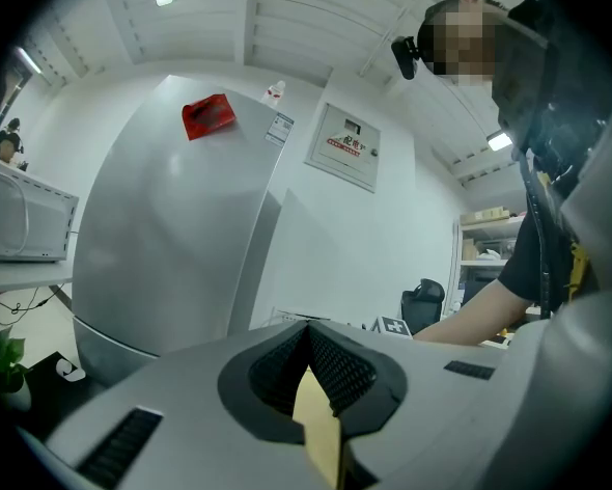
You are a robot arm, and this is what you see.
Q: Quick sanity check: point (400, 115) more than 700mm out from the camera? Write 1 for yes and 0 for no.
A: 1
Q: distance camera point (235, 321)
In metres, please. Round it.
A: 0.68m
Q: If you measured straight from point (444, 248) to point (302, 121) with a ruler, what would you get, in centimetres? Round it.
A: 188cm
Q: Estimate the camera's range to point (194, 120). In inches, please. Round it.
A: 12in
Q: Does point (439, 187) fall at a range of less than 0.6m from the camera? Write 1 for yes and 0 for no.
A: 0
